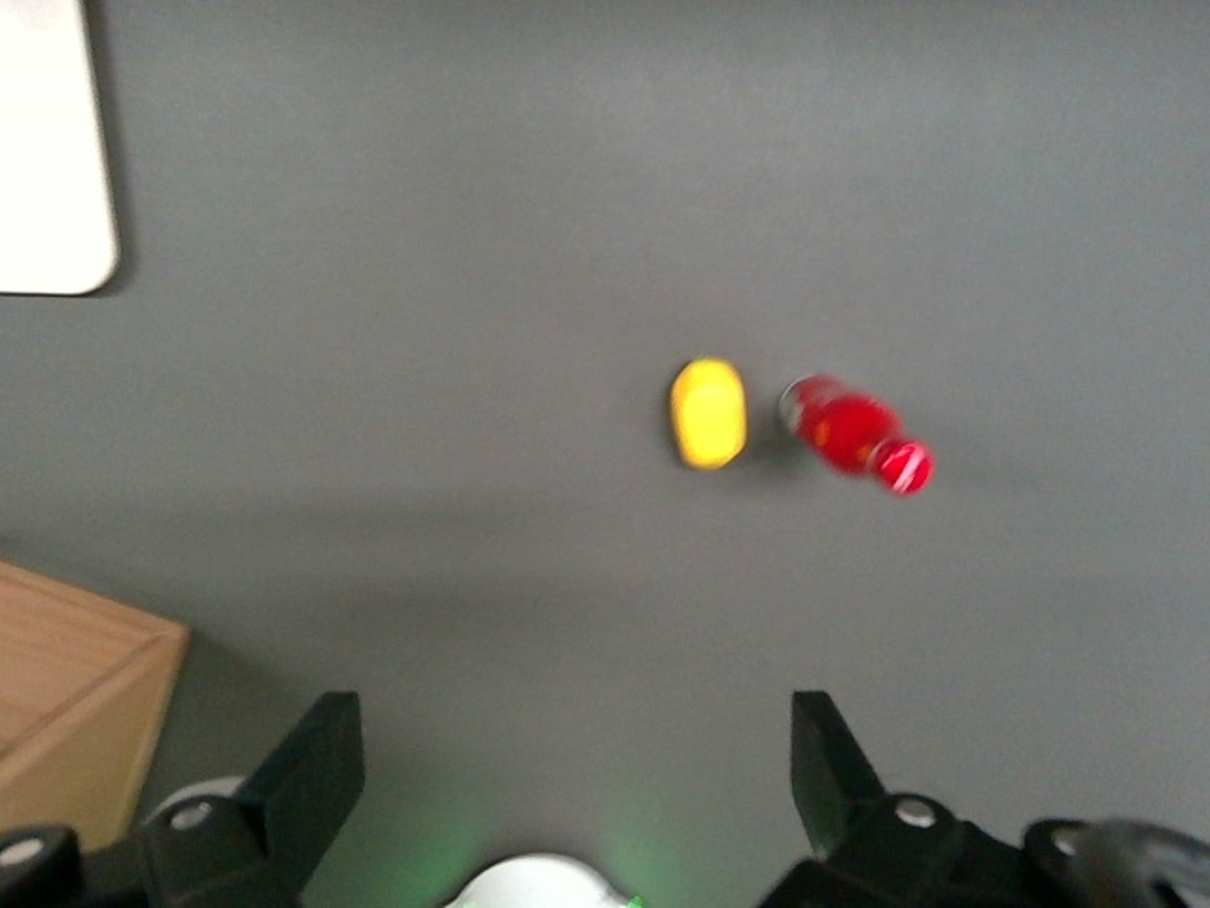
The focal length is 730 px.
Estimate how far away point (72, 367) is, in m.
0.528
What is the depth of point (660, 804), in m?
0.639
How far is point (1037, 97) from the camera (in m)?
0.508
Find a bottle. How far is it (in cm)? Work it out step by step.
Location: (846, 424)
Edges: (839, 470), (875, 399)
Apparent span = √((875 − 839)² + (470 − 399)²) = 80 px
Actual span ≈ 5.0 cm
Depth = focal length × actual span ÷ apparent span = 730 × 5.0 ÷ 80 = 45.6 cm
